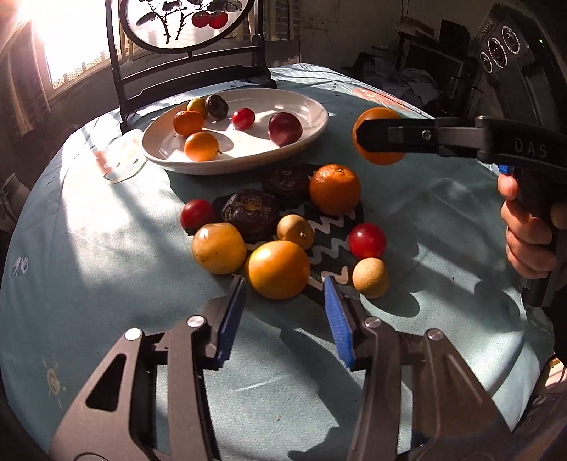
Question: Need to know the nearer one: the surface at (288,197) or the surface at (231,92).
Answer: The surface at (288,197).

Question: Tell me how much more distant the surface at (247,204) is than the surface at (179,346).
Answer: 0.104m.

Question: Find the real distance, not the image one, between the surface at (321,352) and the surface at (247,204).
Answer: 0.117m.

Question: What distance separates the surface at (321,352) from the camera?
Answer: 0.116m.

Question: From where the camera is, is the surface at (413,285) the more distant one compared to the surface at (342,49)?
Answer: No.

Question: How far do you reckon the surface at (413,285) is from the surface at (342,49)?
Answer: 1.482m.

